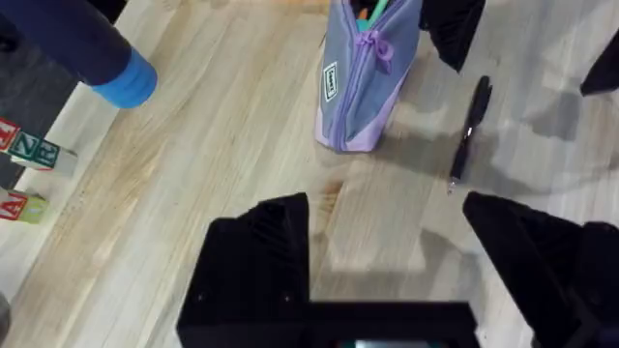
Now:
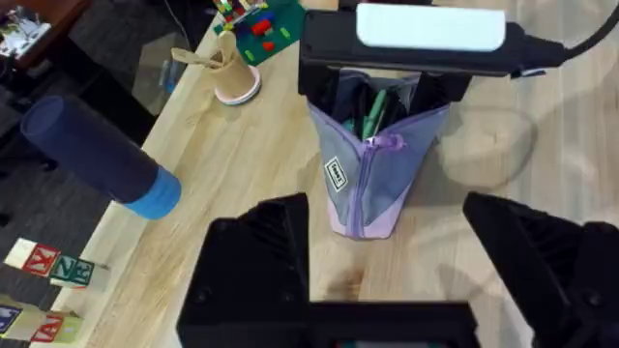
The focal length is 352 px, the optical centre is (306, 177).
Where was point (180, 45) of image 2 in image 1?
out of view
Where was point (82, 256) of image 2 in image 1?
[47, 137]
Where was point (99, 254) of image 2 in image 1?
[65, 138]
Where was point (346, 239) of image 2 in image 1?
[328, 150]
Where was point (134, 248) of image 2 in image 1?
[104, 137]
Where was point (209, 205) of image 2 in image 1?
[187, 99]
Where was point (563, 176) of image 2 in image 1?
[557, 110]
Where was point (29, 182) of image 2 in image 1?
out of view
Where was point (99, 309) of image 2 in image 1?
[66, 194]
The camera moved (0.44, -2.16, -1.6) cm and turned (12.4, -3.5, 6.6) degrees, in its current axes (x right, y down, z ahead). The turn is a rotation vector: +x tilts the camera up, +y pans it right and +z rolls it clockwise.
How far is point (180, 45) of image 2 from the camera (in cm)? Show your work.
Same point in image 1: out of view, so can't triangulate
Depth by eye ≈ 202.6 cm
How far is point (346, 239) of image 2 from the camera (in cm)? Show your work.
Same point in image 1: (328, 150)
Lens distortion: small
Without the rotation = (328, 150) rotated by (-12.4, 3.5, -6.6) degrees = (351, 223)
Parallax in y = 223 - 239 = -16 px
Pixels from centre = 223 - 177 = 46 px
Depth = (focal length × move down - pixels from centre × move ahead) / parallax = (352 × (-2.16) - 46 × (-1.6)) / (-16) = (-760.32 - (-73.6)) / (-16) = -686.72 / (-16) = 42.9 cm
